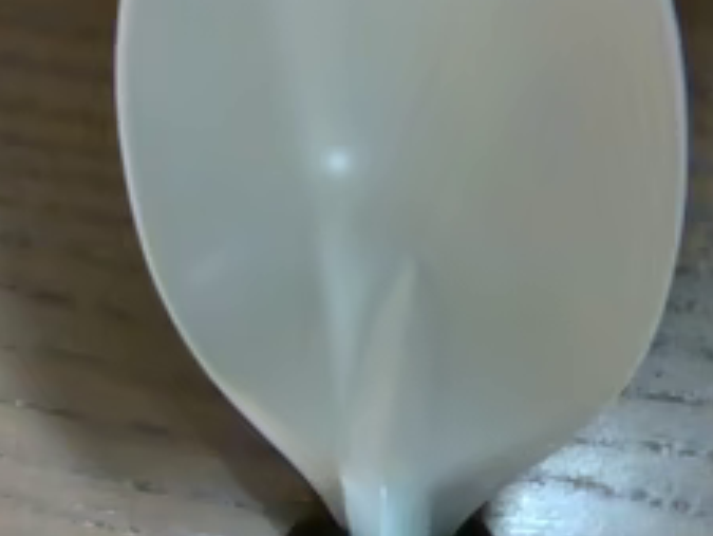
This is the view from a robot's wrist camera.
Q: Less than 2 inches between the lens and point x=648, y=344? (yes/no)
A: No
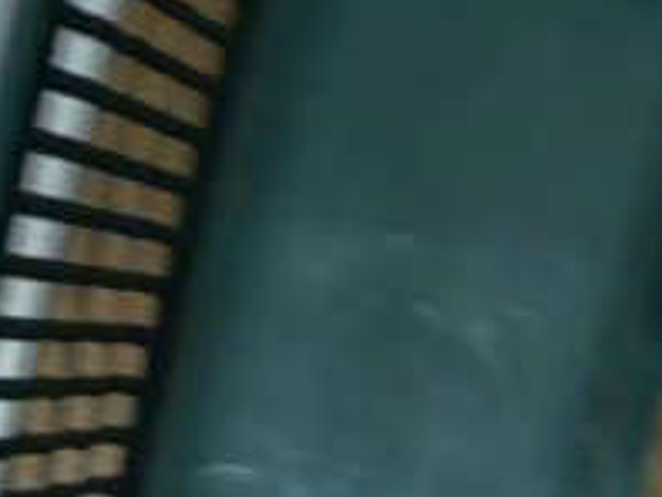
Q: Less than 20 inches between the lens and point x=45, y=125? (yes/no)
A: Yes
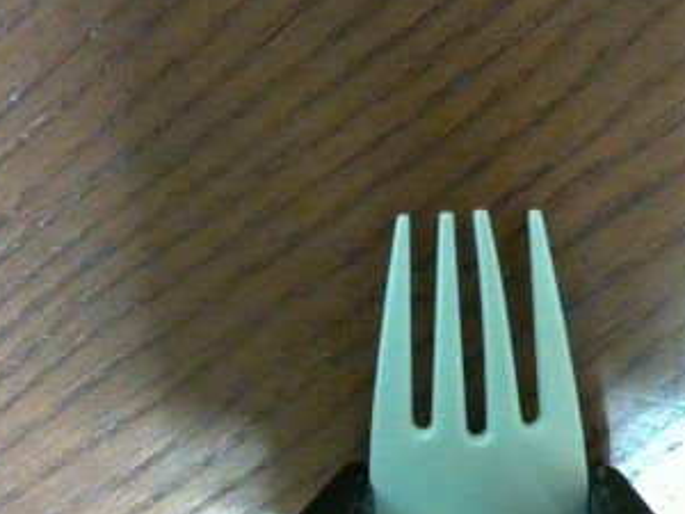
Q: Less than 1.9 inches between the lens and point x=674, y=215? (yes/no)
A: No
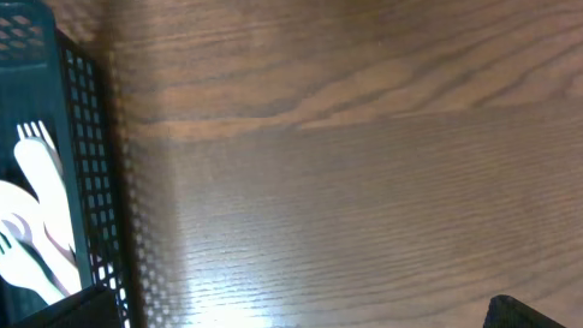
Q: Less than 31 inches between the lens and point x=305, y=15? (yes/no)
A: Yes
